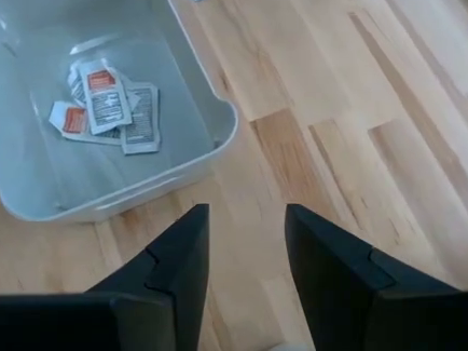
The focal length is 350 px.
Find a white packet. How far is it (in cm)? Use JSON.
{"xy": [108, 107], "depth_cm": 28.0}
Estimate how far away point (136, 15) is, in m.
0.313
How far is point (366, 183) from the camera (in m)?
0.285
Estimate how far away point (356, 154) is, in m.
0.292
